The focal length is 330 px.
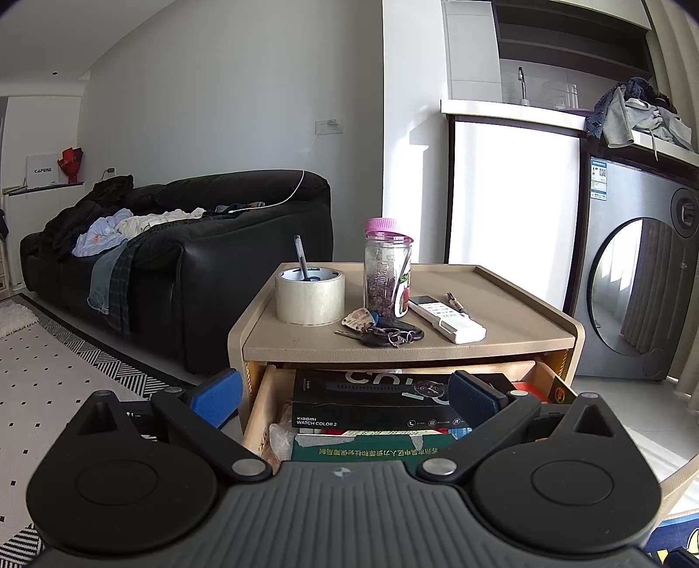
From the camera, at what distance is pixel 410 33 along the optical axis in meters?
0.981

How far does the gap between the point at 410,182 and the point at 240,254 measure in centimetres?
67.6

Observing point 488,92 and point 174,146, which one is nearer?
point 488,92

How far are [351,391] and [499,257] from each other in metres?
0.894

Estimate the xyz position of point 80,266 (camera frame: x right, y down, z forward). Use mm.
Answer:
(-1297, -126, 1209)

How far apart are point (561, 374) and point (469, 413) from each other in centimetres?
36.8

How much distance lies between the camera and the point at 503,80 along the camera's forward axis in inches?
47.66

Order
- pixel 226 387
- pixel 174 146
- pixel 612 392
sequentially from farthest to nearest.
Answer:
pixel 174 146, pixel 612 392, pixel 226 387

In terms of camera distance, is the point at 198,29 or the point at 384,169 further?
the point at 198,29

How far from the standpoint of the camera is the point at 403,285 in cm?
39.6

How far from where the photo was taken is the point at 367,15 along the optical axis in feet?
4.533

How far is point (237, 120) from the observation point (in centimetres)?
187.1

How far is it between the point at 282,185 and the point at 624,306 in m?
1.576

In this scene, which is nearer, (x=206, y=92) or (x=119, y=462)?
(x=119, y=462)

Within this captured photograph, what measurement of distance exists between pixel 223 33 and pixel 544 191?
7.669 feet

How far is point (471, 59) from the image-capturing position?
1.130m

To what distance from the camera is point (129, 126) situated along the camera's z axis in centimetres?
227.7

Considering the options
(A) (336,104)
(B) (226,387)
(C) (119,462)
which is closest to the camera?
(C) (119,462)

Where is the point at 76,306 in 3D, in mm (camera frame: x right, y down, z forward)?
(-1392, 75, 1264)

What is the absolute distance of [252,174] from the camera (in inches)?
65.86

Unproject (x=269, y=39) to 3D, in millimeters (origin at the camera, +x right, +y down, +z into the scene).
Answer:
(-493, -1658, 1623)

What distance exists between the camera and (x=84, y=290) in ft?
3.869

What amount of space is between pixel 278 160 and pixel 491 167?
1320mm
